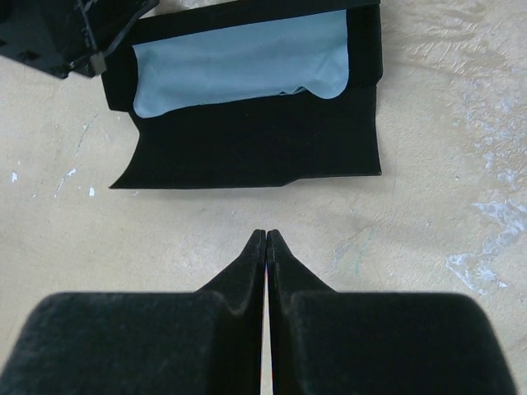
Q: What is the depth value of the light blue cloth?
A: 8.2 in.
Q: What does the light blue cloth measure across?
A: 1.7 in.
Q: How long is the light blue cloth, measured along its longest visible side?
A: 5.5 in.
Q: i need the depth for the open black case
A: 8.2 in.
